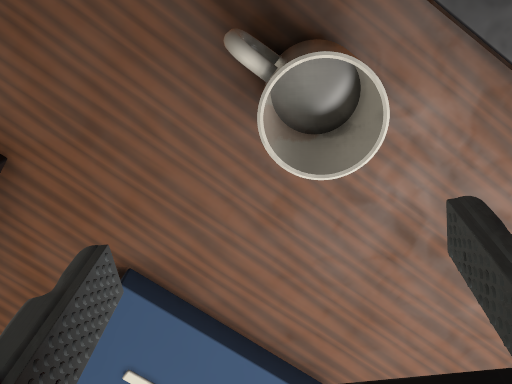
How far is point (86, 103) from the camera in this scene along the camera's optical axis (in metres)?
0.375

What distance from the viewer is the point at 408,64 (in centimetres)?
35.0

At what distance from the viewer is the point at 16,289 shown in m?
0.447

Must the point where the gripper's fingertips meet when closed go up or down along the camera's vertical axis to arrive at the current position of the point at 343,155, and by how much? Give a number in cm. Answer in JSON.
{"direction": "up", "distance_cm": 4.2}

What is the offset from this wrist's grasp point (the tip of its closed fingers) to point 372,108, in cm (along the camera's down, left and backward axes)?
(-7.2, -6.8, -14.7)

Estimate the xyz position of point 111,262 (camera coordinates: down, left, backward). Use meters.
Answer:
(0.024, 0.049, -0.166)

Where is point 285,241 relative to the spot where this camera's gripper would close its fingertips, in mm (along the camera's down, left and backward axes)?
(23, -18, -248)

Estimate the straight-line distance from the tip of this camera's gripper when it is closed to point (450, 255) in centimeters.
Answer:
5.6

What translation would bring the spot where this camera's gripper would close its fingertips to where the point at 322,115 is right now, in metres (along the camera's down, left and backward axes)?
(-0.075, -0.043, -0.198)

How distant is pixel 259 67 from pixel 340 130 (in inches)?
3.90

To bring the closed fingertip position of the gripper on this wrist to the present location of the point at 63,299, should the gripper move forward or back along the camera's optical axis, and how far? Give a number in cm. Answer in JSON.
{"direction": "back", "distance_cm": 2.7}

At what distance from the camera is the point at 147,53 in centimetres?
35.7

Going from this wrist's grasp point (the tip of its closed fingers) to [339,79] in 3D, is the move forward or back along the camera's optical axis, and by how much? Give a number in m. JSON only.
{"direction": "forward", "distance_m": 0.187}

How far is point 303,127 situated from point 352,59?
0.338 ft

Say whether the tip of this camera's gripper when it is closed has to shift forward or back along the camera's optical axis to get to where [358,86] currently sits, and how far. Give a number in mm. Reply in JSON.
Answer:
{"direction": "forward", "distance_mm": 188}

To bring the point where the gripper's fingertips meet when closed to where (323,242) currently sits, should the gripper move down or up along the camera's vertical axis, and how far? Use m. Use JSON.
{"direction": "down", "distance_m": 0.024}

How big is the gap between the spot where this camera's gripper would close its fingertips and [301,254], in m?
0.257

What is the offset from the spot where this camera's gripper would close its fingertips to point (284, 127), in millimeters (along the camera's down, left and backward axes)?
(-66, -14, -192)

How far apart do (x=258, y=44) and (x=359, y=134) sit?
90mm

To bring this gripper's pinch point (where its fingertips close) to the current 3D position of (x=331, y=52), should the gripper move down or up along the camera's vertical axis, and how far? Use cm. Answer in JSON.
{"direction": "up", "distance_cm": 9.5}
